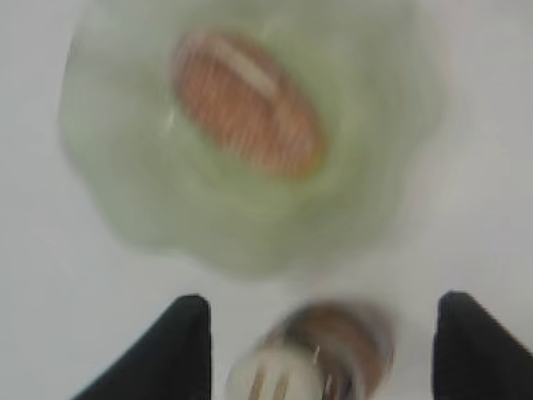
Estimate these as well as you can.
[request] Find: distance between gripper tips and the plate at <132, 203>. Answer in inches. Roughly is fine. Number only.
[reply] 11
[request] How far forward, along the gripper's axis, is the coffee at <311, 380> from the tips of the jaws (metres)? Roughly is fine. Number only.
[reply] 0.09
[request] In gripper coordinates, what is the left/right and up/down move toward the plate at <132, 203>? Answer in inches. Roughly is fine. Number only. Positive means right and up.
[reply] [-4, -3]
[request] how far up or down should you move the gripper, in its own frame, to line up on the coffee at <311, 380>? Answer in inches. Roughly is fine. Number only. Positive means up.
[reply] -3
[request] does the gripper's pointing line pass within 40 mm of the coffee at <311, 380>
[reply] No
